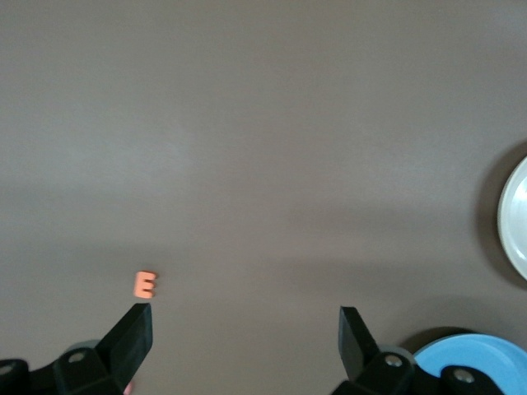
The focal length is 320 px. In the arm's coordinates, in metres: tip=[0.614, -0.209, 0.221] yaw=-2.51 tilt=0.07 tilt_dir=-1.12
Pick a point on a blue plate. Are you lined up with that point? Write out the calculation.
Blue plate: pixel (489, 354)
Going straight down, the gripper lands at: (255, 248)
Offset right in the picture ~ 0.287 m
Offset up in the picture ~ -0.137 m
Picture right, in the arm's axes = (cos(yaw), sin(yaw)) = (cos(-2.51), sin(-2.51)) = (-0.807, -0.590)
Picture up, in the arm's axes = (-sin(yaw), cos(yaw)) = (0.590, -0.807)
Move = offset right * picture right + offset up * picture up = 0.287 * (-0.807, -0.590) + (-0.137) * (0.590, -0.807) = (-0.312, -0.059) m
New position = tip + move = (0.614, -0.209) + (-0.312, -0.059) = (0.302, -0.268) m
Length of the move = sqrt((-0.312)**2 + (-0.059)**2) = 0.318 m
Lined up (within 0.02 m)? 0.318 >= 0.02, so no
